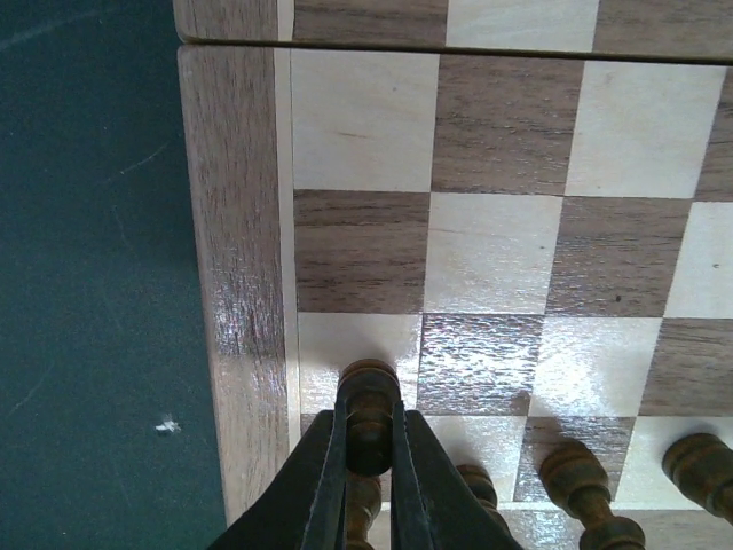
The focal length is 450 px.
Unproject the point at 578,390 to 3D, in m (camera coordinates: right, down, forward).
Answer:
(0.057, 0.030, 0.119)

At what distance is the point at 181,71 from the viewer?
0.093 m

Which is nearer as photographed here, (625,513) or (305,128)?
(305,128)

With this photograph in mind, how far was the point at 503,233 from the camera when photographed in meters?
0.105

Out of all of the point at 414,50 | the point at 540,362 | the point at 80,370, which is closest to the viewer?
the point at 414,50

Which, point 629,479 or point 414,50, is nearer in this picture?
point 414,50

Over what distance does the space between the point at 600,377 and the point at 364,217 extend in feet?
0.249

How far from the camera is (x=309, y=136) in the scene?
0.097m

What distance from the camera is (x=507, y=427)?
0.123 meters

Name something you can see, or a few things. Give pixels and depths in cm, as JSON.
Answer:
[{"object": "dark pawn", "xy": [368, 384], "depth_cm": 10.9}]

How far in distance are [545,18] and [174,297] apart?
0.120m

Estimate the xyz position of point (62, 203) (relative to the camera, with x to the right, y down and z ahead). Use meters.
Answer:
(-0.086, -0.021, 0.126)

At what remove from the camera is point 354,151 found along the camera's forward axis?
0.099 metres

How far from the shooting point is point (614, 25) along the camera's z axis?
9.1cm

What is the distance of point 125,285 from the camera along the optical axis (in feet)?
0.439

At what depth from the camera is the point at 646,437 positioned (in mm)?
125

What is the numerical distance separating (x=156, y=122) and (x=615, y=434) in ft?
0.501

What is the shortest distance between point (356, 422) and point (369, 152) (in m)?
0.058
